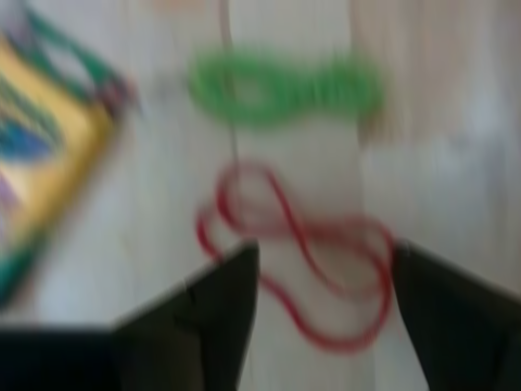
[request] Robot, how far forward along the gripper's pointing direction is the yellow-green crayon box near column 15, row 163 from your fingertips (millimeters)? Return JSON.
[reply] {"estimate_mm": 37}
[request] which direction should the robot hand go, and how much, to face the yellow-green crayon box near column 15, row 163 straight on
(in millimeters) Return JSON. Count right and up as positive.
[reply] {"right_mm": -119, "up_mm": 20}
